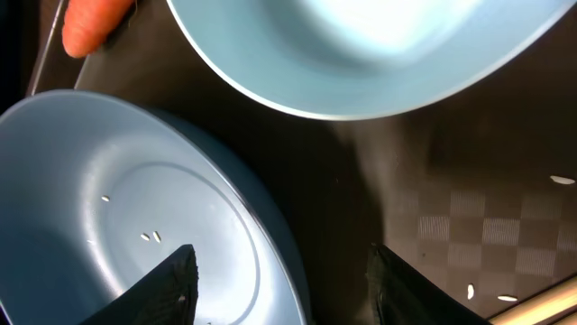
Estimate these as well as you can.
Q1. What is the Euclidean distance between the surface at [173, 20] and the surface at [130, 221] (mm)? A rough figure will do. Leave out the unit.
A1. 127

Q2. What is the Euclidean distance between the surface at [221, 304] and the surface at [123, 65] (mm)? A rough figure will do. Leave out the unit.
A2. 153

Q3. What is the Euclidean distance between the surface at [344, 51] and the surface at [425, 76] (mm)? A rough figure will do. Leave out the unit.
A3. 43

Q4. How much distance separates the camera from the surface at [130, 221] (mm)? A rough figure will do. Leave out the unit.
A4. 190

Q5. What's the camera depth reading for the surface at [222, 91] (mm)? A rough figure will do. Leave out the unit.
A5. 147

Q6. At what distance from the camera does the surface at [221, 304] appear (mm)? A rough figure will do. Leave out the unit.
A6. 180

